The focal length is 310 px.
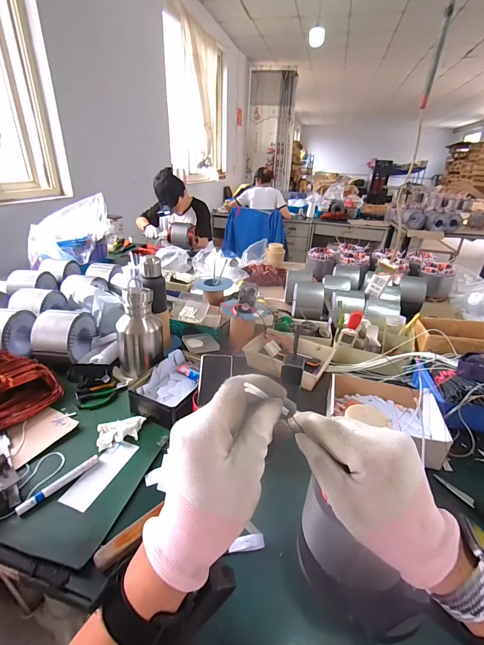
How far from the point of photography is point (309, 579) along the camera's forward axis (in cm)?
46.5

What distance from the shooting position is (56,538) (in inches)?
19.35

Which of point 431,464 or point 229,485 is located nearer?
point 229,485

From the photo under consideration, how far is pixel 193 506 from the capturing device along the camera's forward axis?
203 mm

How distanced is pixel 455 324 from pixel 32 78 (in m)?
2.684

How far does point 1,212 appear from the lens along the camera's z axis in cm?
162.5

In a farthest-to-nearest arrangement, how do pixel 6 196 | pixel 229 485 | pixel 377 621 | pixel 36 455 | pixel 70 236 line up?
1. pixel 6 196
2. pixel 70 236
3. pixel 36 455
4. pixel 377 621
5. pixel 229 485

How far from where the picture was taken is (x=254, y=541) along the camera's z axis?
1.642 ft

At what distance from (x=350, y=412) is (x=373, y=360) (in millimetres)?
426

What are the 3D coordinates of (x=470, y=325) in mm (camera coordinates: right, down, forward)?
(734, 11, 998)

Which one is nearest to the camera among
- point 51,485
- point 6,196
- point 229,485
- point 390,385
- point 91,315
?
point 229,485

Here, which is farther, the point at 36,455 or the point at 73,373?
the point at 73,373

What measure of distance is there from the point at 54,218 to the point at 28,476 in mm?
1275

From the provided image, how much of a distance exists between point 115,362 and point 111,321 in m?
0.131

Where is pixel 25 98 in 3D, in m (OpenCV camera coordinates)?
(-1.347, -1.400, 1.937)

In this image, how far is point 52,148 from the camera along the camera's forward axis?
2.123 meters

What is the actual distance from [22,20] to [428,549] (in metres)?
2.912

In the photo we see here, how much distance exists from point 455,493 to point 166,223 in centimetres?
210.1

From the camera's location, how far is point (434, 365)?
0.850 m

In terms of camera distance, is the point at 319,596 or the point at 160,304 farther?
the point at 160,304

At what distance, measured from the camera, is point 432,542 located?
8.63 inches

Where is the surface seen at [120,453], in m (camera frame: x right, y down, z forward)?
(-0.252, 0.272, 0.644)

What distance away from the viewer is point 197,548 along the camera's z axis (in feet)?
0.684
